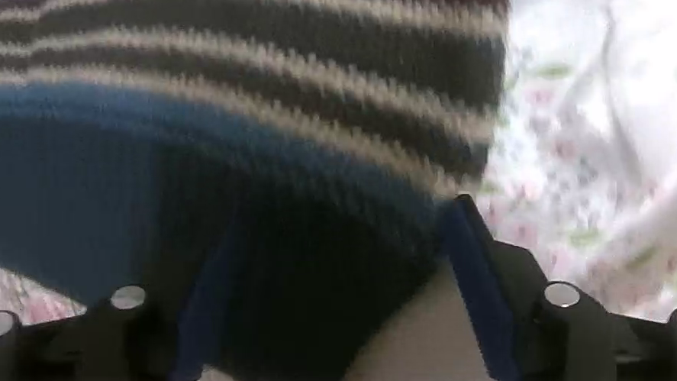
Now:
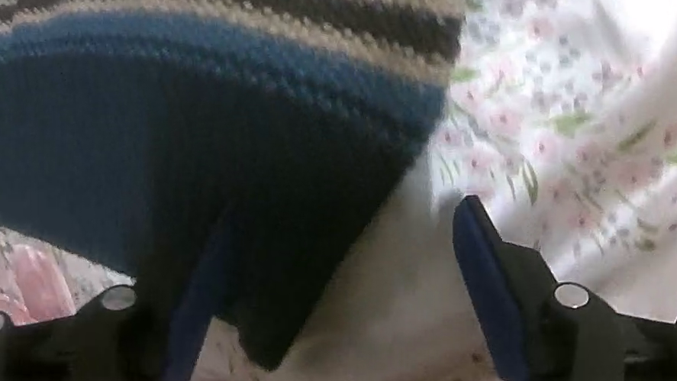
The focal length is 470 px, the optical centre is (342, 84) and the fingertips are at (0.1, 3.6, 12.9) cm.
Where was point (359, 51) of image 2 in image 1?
[387, 160]
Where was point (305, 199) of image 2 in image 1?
[330, 294]
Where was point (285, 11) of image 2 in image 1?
[314, 113]
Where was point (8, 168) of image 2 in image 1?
[25, 221]
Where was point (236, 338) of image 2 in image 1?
out of view
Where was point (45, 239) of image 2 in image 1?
[64, 292]
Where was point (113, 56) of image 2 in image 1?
[136, 134]
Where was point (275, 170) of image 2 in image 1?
[301, 264]
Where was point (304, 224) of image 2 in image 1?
[329, 316]
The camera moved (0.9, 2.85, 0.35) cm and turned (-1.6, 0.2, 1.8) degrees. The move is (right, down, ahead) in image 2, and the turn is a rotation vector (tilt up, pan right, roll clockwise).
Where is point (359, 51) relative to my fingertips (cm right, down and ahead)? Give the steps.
In image 1: (387, 160)
Lens distortion: small
Corrected for the turn = (387, 160) rotated by (1.6, -0.2, -1.8) degrees = (387, 145)
Disparity in y = 145 - 51 = 94 px
Pixels from centre = 145 - 84 = 61 px
Depth = (focal length × move down - pixels from centre × move ahead) / disparity = (470 × 2.85 - 61 × 0.35) / 94 = (1339.5 - 21.35) / 94 = 1318.15 / 94 = 14.0 cm
Right of the camera = (x - centre x) × depth / focal length = (359 - 342) × 14.0 / 470 = 0.5 cm
Down from the camera = (y - centre y) × depth / focal length = (51 - 84) × 14.0 / 470 = -1.0 cm
From the fingertips = (right, down, depth) - fingertips = (0.5, -1.0, 14.0) - (0.1, 3.6, 12.9) = (0.4, -4.6, 1.1) cm
Would closing now pinch that exact spot? no
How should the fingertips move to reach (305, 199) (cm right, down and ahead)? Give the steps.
In image 1: (330, 294)
Lens distortion: too large to triangulate
Estimated depth ≈ 13.8 cm
Right of the camera = (x - centre x) × depth / focal length = (305 - 342) × 13.8 / 470 = -1.1 cm
Down from the camera = (y - centre y) × depth / focal length = (199 - 84) × 13.8 / 470 = 3.4 cm
From the fingertips = (right, down, depth) - fingertips = (-1.1, 3.4, 13.8) - (0.1, 3.6, 12.9) = (-1.2, -0.2, 0.9) cm
Would closing now pinch that exact spot? maybe
